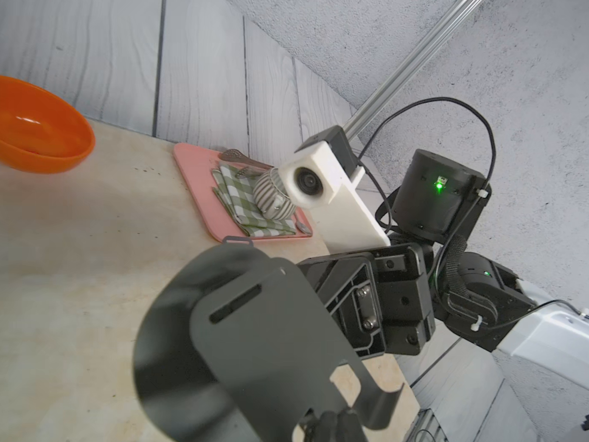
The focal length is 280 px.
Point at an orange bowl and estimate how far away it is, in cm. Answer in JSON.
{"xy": [22, 122], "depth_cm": 34.2}
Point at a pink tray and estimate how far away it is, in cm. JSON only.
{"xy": [194, 159], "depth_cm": 55.6}
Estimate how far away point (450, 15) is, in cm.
63.4
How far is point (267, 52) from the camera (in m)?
0.55
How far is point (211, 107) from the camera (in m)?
0.56
